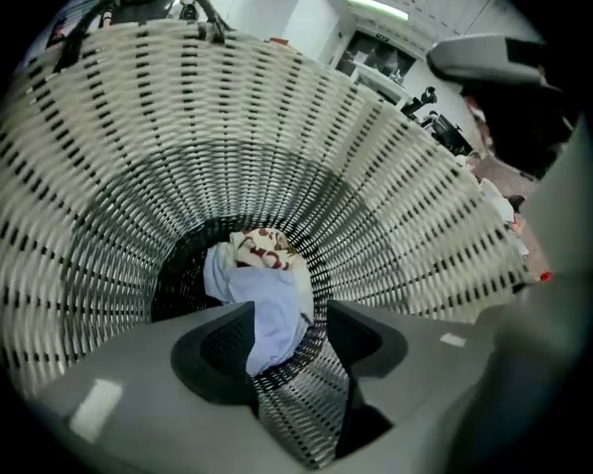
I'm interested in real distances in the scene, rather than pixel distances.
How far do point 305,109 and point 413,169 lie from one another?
0.530 feet

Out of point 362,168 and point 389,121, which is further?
point 362,168

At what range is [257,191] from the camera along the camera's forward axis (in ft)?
0.861

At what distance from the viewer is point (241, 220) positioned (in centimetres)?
30.2

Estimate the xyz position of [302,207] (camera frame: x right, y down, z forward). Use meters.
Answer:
(0.023, -0.056, 0.292)

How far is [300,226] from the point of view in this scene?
0.320m

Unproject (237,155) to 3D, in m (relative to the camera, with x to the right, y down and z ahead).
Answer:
(-0.085, -0.123, 0.195)

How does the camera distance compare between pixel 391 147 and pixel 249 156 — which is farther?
pixel 249 156

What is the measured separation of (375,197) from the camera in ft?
0.597

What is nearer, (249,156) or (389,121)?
(389,121)

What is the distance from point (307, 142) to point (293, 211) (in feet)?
0.483

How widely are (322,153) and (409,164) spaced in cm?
12.8

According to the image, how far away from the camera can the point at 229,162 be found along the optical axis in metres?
0.198

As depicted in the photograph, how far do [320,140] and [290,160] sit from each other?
0.059 metres

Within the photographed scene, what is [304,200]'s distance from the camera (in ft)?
0.917

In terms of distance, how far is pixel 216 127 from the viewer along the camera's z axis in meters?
0.141

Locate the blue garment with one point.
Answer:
[270, 305]

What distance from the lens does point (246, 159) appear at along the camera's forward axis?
0.675 feet
